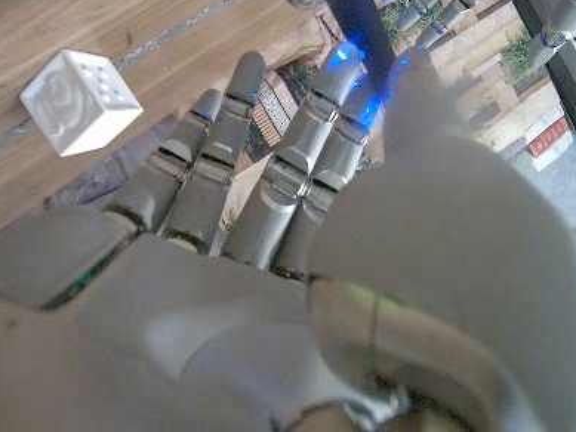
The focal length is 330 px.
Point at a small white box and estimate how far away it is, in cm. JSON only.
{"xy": [79, 99], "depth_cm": 23.9}
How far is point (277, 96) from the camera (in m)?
0.607
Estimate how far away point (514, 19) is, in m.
0.765
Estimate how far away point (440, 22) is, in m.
0.309
